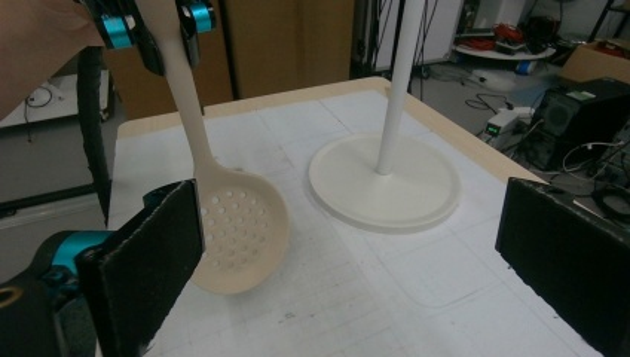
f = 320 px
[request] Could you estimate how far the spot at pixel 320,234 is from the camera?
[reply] 14.8 inches
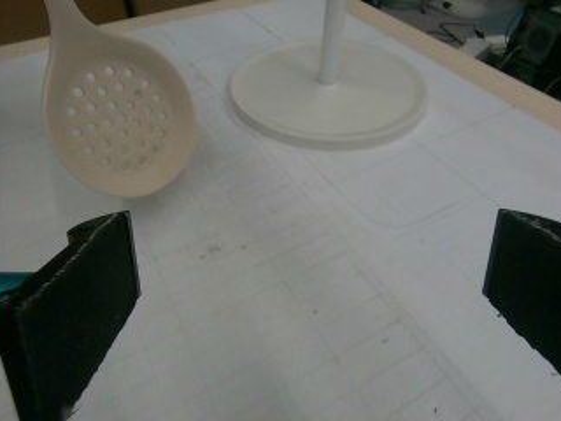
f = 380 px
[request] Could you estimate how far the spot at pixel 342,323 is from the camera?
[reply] 9.1 inches
